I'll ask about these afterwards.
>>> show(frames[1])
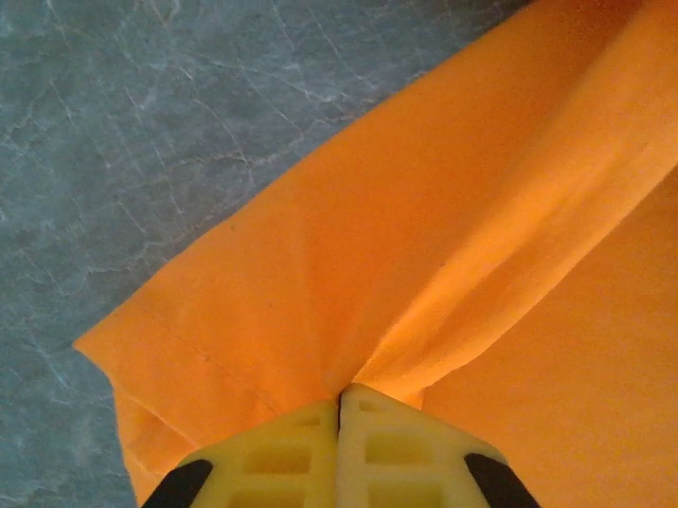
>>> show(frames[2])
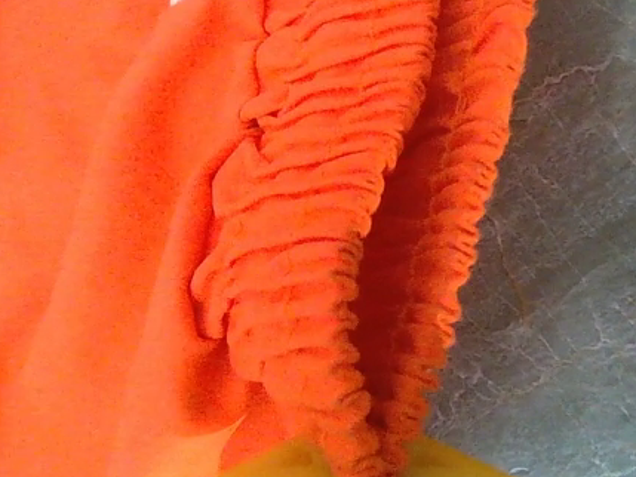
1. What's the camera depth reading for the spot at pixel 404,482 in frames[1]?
Close to 0.058 metres.
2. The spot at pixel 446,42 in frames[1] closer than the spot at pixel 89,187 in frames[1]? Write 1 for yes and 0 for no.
1
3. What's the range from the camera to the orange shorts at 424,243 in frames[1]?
Around 0.114 metres.
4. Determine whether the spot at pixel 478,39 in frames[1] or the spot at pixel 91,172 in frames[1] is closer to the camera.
The spot at pixel 478,39 in frames[1] sits closer.
